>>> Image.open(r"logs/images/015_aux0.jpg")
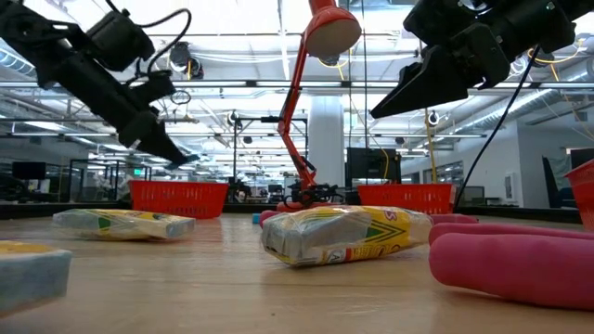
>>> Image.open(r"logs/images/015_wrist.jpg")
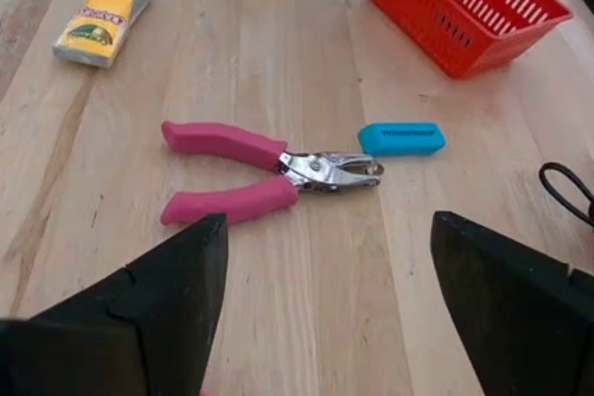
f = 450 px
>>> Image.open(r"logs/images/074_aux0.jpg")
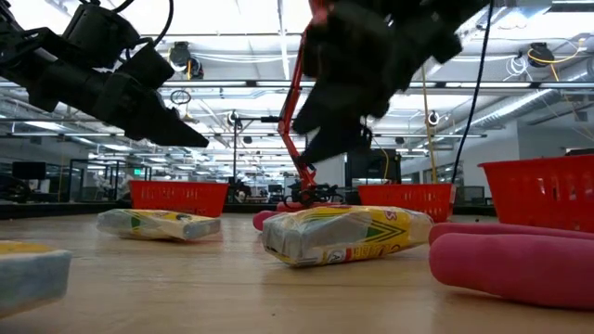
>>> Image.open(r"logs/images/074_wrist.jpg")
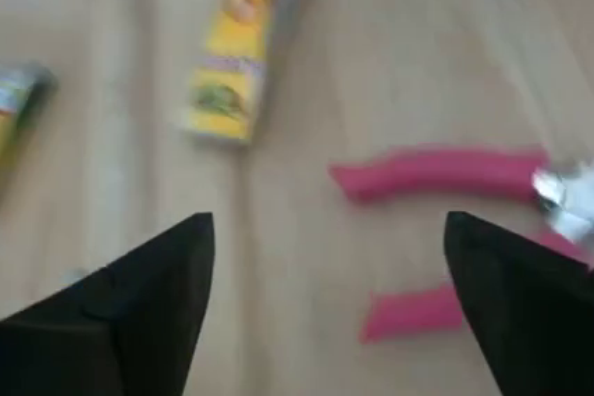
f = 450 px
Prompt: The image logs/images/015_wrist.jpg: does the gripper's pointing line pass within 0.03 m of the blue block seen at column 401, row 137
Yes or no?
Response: No

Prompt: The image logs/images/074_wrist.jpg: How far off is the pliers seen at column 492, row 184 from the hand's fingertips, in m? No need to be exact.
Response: 0.07 m

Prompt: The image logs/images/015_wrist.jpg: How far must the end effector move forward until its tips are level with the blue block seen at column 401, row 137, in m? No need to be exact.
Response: 0.19 m

